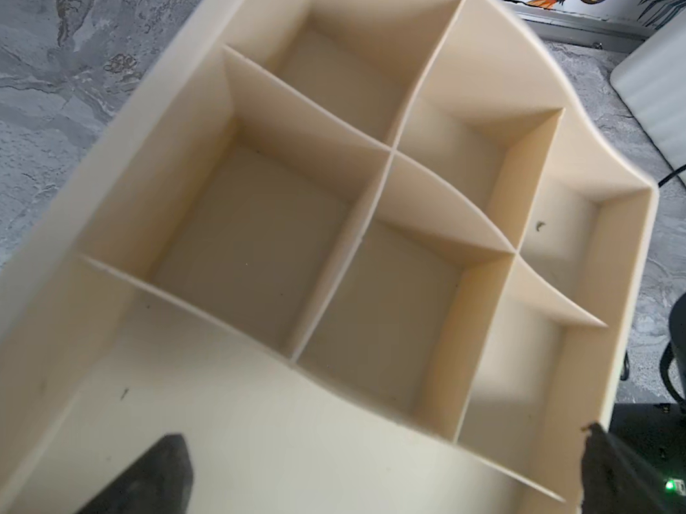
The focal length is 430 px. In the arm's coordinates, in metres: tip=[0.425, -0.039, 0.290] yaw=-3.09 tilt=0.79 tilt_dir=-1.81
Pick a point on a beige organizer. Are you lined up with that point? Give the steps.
Beige organizer: at (315, 485)
Spot straight below the gripper: (347, 424)
Error right in the picture ≈ -0.009 m
Error up in the picture ≈ -0.016 m
Picture right, in the arm's axes = (cos(yaw), sin(yaw)) = (cos(-3.09), sin(-3.09)) = (-0.999, -0.052)
Picture up, in the arm's axes = (-sin(yaw), cos(yaw)) = (0.052, -0.999)
Move = error right × picture right + error up × picture up = -0.009 × (-0.999, -0.052) + (-0.016) × (0.052, -0.999) = (0.008, 0.016) m
Target = tip + move = (0.425, -0.039) + (0.008, 0.016) = (0.433, -0.023) m
Length of the move = √(0.008² + 0.016²) = 0.018 m
Lined up (within 0.02 m)? 0.018 < 0.02, so yes
